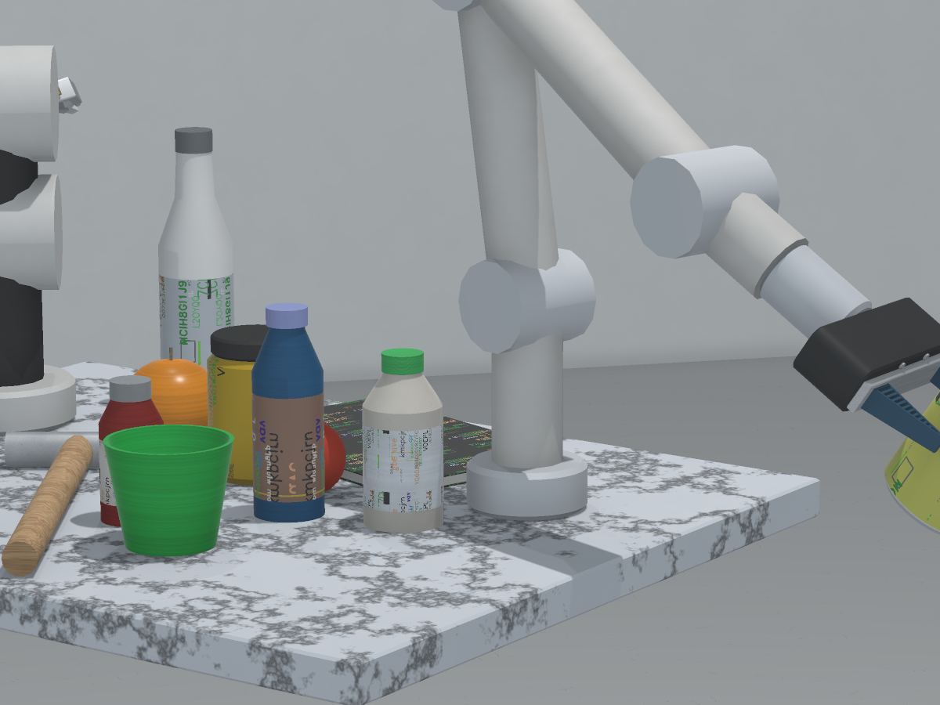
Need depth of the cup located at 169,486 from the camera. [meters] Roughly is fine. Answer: 2.5
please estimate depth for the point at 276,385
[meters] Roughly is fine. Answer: 2.6
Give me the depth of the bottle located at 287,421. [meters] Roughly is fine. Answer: 2.6
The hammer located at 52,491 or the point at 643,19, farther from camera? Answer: point at 643,19
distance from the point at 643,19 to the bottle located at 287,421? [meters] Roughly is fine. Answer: 3.9
